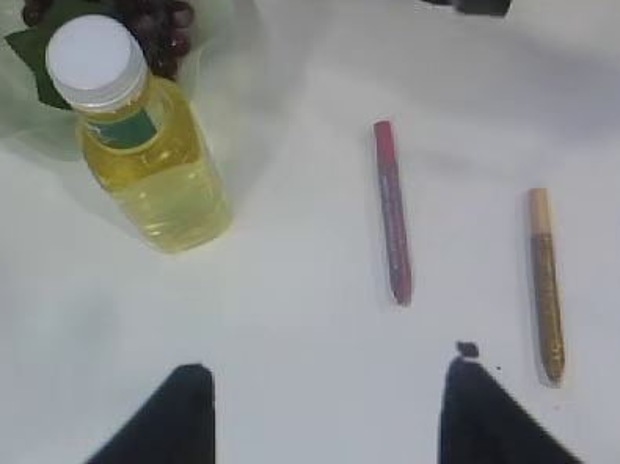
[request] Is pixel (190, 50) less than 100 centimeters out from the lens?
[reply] Yes.
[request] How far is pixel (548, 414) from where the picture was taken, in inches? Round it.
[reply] 19 inches.
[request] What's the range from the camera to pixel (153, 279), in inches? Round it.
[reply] 20 inches.
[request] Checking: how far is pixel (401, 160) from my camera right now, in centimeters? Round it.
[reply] 53 centimeters.
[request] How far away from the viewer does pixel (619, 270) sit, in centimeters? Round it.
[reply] 50 centimeters.
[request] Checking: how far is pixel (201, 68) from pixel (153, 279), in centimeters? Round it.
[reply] 16 centimeters.
